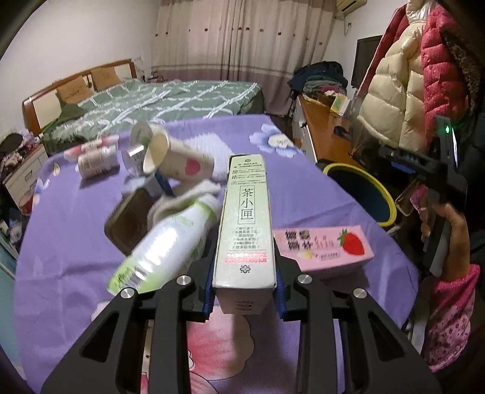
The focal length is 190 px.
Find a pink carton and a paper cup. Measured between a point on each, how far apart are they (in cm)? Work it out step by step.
Pink carton: pixel (329, 252), depth ≈ 17.2 cm
Paper cup: pixel (177, 160), depth ≈ 20.9 cm
Gap in the image plane ≈ 19.4 cm
Depth gap = 20.9 - 17.2 = 3.7 cm
Straight-line distance = √(gap in the image plane² + depth gap²) = √(19.4² + 3.7²) = 19.7 cm
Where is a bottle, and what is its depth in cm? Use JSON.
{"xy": [98, 161], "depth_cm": 26.5}
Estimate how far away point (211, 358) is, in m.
0.120
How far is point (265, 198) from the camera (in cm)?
12.2
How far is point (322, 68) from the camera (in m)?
1.944
